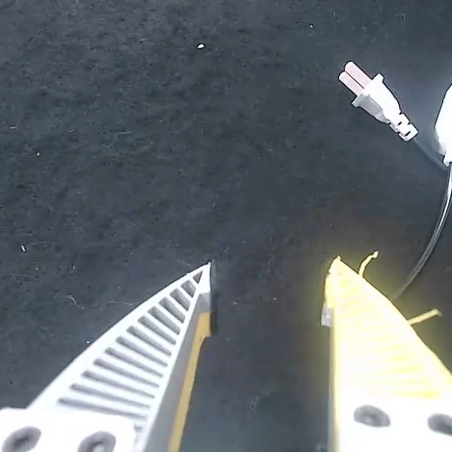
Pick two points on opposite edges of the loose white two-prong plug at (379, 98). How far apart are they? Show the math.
Real span ~ 4.7 cm
Endpoints: (342, 72), (407, 117)
Span in the image = sqrt((407 - 342)**2 + (117 - 72)**2) = 79 px
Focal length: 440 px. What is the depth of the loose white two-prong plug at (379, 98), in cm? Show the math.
Depth = focal length * real span / span in the image = 440 * 4.7 / 79 = 26.2 cm
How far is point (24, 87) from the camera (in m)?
0.238
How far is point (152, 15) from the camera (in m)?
0.276
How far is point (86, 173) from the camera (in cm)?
22.0
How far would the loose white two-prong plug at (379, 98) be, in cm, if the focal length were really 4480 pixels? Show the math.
Depth = focal length * real span / span in the image = 4480 * 4.7 / 79 = 266.5 cm
